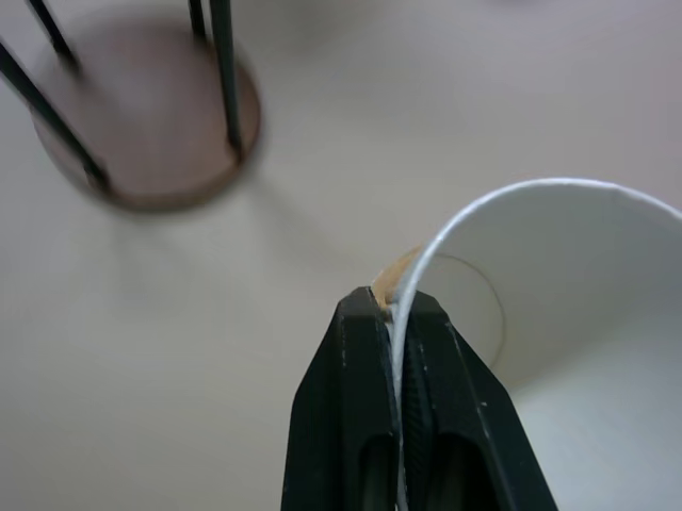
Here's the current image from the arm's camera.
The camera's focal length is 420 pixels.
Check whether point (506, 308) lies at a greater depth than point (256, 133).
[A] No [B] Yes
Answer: A
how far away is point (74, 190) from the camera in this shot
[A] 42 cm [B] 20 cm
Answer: B
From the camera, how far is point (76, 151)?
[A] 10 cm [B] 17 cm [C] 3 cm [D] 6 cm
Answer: B
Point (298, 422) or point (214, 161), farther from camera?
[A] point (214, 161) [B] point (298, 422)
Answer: A
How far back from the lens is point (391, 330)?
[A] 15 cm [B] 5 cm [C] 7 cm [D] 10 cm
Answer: C
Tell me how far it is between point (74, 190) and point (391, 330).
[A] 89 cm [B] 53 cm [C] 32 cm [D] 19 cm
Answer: D
